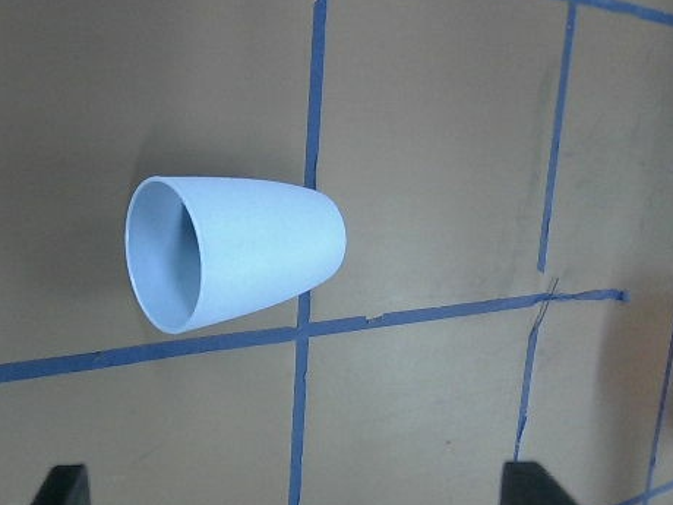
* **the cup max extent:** 119 millimeters
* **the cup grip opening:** 71 millimeters
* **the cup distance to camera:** 323 millimeters
